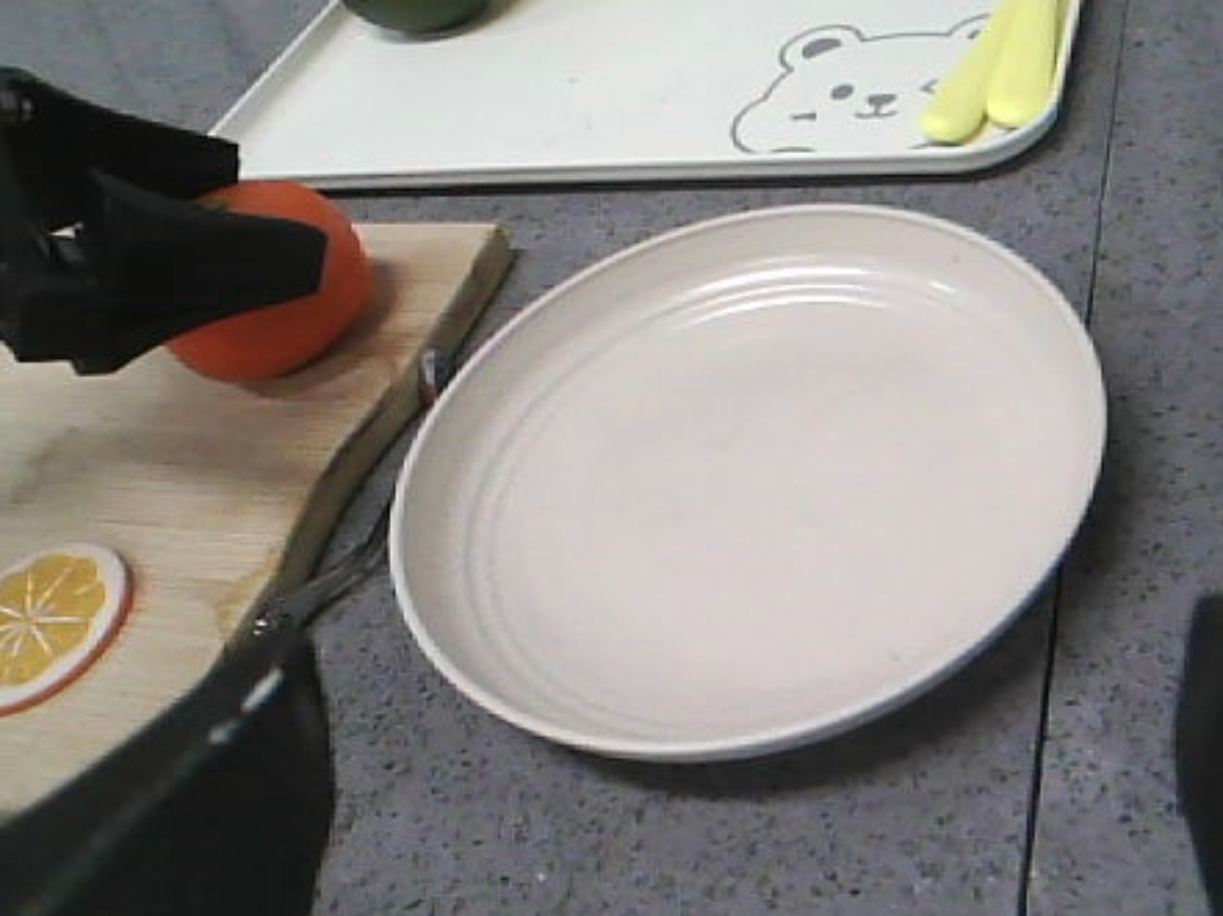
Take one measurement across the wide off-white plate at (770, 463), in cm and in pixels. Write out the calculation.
True size ≈ 18.8 cm
Edge pixels: (414, 632), (1087, 333)
Size in pixels = √((1087 - 414)² + (632 - 333)²) = 736 px
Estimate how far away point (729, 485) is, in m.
0.387
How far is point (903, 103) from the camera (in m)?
0.511
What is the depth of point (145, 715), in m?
0.362
